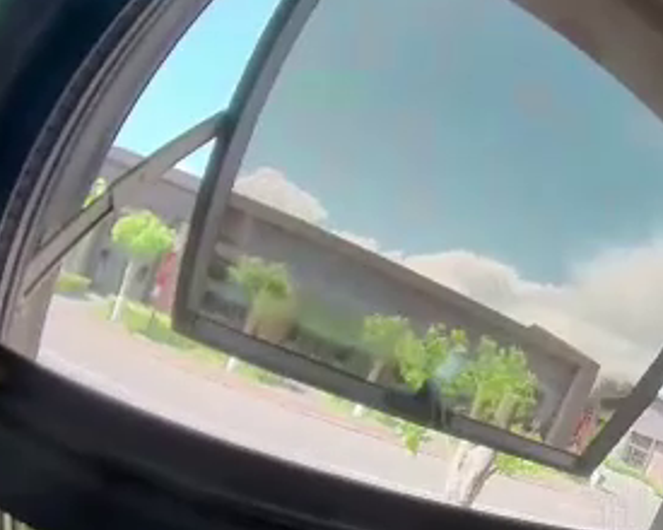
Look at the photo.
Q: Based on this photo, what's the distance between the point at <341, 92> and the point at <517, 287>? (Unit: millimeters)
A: 348
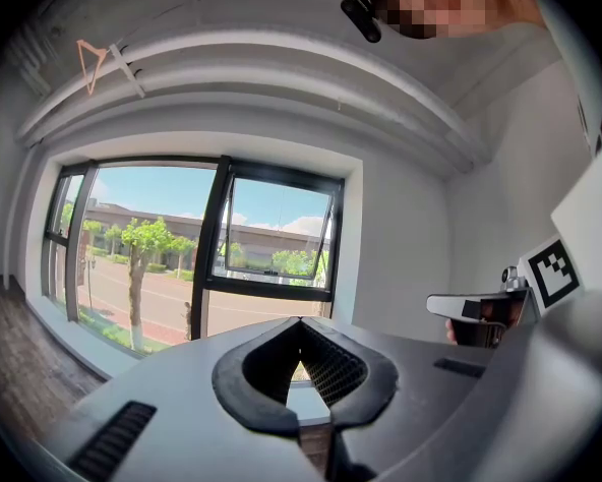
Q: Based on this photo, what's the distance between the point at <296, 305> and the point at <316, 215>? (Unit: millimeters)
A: 740
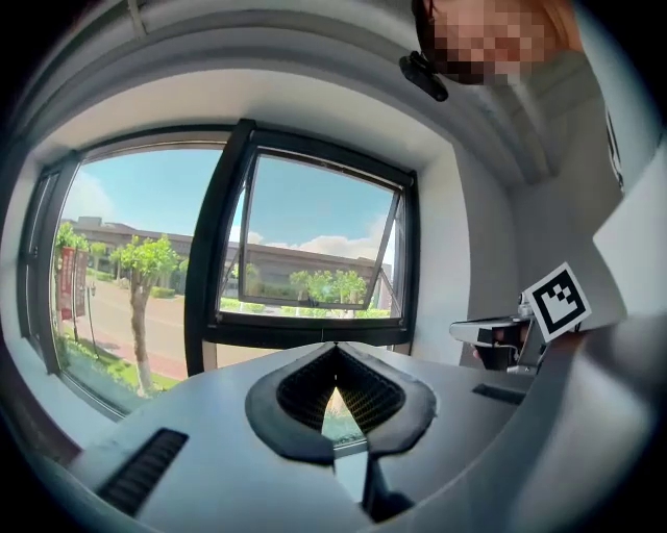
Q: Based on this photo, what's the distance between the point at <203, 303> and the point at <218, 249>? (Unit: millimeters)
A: 192
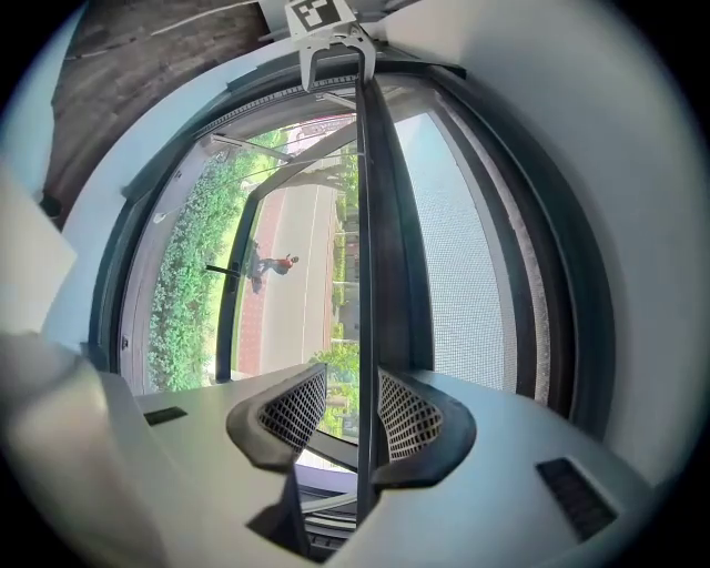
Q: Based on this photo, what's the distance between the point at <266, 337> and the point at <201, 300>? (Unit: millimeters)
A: 3910
